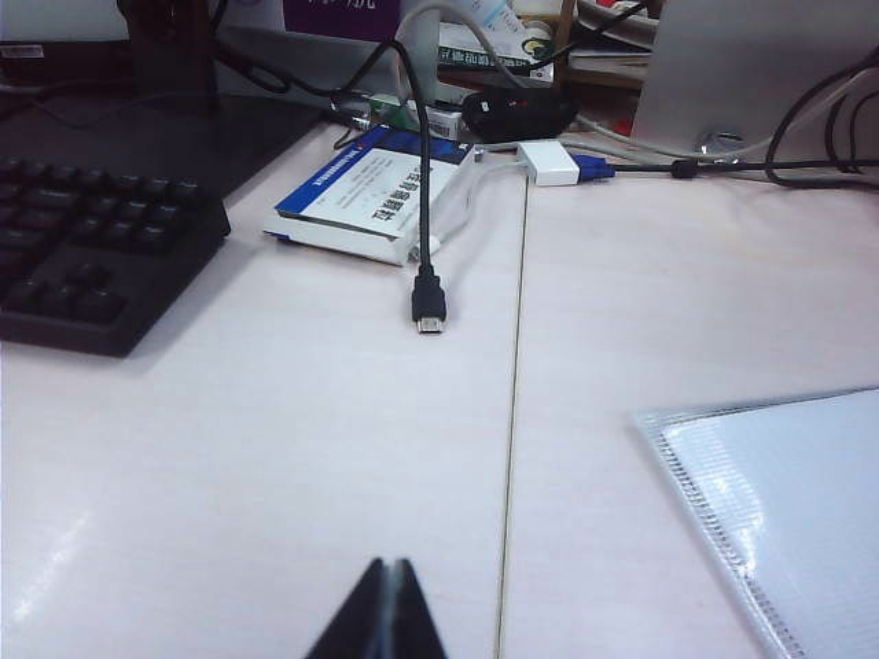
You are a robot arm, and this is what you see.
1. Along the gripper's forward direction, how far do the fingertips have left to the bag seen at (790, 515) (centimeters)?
13.9 cm
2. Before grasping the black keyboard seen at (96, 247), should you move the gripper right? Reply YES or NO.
NO
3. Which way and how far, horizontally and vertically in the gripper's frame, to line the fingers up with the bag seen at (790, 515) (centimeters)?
right 15.7 cm, then down 12.6 cm
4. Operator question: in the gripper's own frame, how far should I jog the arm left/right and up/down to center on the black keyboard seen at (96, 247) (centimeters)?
left 18.9 cm, then down 4.8 cm
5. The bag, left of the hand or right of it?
right
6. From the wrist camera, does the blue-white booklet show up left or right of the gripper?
left
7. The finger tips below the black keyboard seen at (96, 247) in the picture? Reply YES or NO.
YES
